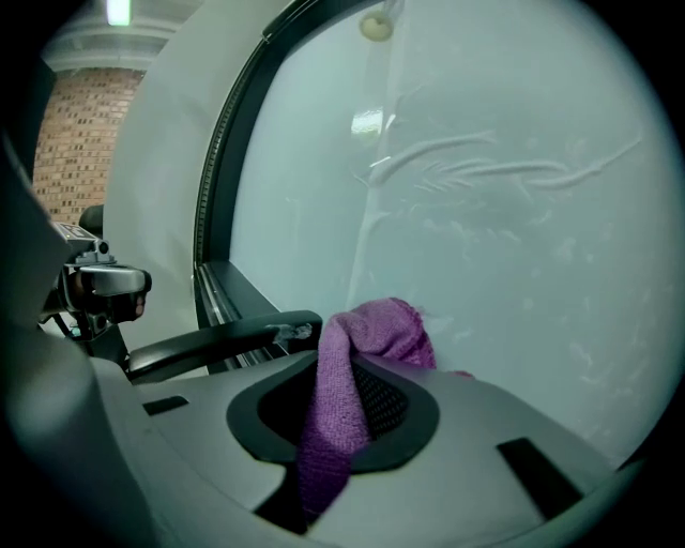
Depth estimate for the purple cloth at <377, 329>, please. Report lengths in inches. Tell me briefly.
Answer:
The purple cloth at <377, 329> is at a depth of 3.9 inches.
Depth estimate for the spot at <428, 195>, please. Report lengths in inches. Tell me briefly.
Answer:
The spot at <428, 195> is at a depth of 3.9 inches.
Depth estimate for the spot at <217, 181>, please. Report lengths in inches. Tell me briefly.
Answer:
The spot at <217, 181> is at a depth of 12.2 inches.
Depth estimate for the spot at <249, 233>, please. Report lengths in inches. Tell me briefly.
Answer:
The spot at <249, 233> is at a depth of 11.5 inches.
Depth estimate for the spot at <445, 275>, please. Report lengths in inches. Tell me briefly.
Answer:
The spot at <445, 275> is at a depth of 3.8 inches.
Depth estimate for the spot at <385, 386>, please. Report lengths in inches. Tell me briefly.
Answer:
The spot at <385, 386> is at a depth of 2.5 inches.
What's the depth of the spot at <462, 233> in this frame, in inches? Tell me briefly.
Answer:
The z-distance from the camera to the spot at <462, 233> is 3.5 inches.
Give me the range from the camera to the spot at <384, 402>. Report lengths in inches. Tell me briefly.
Answer:
From the viewpoint of this photo, the spot at <384, 402> is 2.4 inches away.
